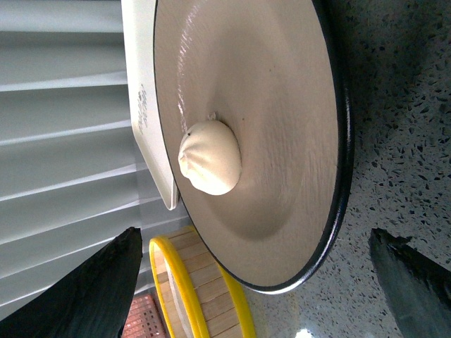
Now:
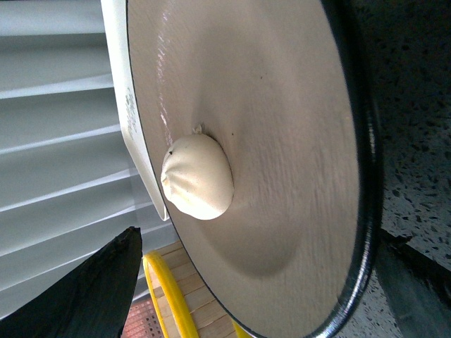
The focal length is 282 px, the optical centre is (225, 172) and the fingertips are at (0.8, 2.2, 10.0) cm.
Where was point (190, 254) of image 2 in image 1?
[199, 229]
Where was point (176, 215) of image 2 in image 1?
[189, 192]
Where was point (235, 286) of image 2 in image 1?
[240, 251]
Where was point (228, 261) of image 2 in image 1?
[234, 231]
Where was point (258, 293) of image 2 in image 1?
[259, 252]
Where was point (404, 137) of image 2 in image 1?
[381, 118]
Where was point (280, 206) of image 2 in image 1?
[281, 177]
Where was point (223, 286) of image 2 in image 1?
[229, 253]
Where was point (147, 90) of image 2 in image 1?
[167, 82]
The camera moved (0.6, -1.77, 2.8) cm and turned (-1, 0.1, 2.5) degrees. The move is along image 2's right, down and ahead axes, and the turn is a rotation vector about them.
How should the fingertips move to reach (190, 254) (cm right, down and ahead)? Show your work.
Match in image 1: (199, 229)
Lens distortion: small
With the camera's turn undone = (199, 229) rotated by (1, -0.1, -2.5) degrees = (201, 225)
Shift in y = 225 − 254 = -29 px
Pixels from centre = 225 − 172 = 53 px
Depth = (focal length × move down − pixels from centre × move ahead) ÷ shift = (282 × (-1.77) − 53 × 2.8) ÷ (-29) = (-499.14 − 148.4) ÷ (-29) = -647.54 ÷ (-29) = 22.3 cm
Right of the camera = (x − centre x) × depth ÷ focal length = (190 − 225) × 22.3 ÷ 282 = -2.8 cm
Down from the camera = (y − centre y) × depth ÷ focal length = (254 − 172) × 22.3 ÷ 282 = 6.5 cm
From the fingertips = (right, down, depth) − fingertips = (-2.8, 6.5, 22.3) − (0.8, 2.2, 10.0) = (-3.6, 4.3, 12.3) cm
Between the fingers? no
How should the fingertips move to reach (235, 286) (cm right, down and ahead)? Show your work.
Match in image 1: (240, 251)
Lens distortion: small
With the camera's turn undone = (240, 251) rotated by (1, -0.1, -2.5) degrees = (243, 245)
Shift in y = 245 − 286 = -41 px
Pixels from centre = 245 − 172 = 73 px
Depth = (focal length × move down − pixels from centre × move ahead) ÷ shift = (282 × (-1.77) − 73 × 2.8) ÷ (-41) = (-499.14 − 204.4) ÷ (-41) = -703.54 ÷ (-41) = 17.2 cm
Right of the camera = (x − centre x) × depth ÷ focal length = (235 − 225) × 17.2 ÷ 282 = 0.6 cm
Down from the camera = (y − centre y) × depth ÷ focal length = (286 − 172) × 17.2 ÷ 282 = 7.0 cm
From the fingertips = (right, down, depth) − fingertips = (0.6, 7.0, 17.2) − (0.8, 2.2, 10.0) = (-0.2, 4.8, 7.2) cm
Between the fingers? no
